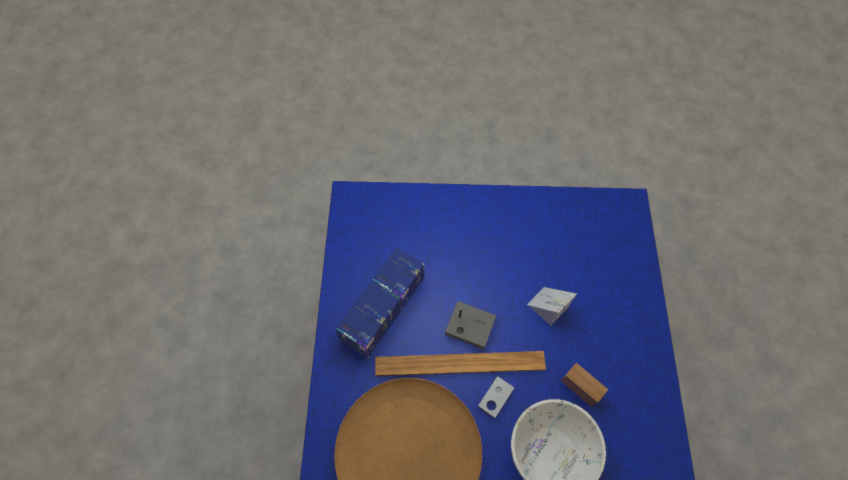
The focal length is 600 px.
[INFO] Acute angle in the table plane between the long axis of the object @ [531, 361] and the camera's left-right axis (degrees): 2
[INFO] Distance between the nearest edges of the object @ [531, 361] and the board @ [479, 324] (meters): 0.008
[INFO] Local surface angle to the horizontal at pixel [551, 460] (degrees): 0
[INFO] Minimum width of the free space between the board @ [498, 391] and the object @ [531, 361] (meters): 0.009
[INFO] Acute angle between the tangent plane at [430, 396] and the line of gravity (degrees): 65
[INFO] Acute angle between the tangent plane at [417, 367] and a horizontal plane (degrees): 0
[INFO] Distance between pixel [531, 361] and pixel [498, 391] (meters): 0.078
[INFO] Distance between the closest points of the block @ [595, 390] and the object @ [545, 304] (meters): 0.082
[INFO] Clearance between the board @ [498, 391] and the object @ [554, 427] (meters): 0.042
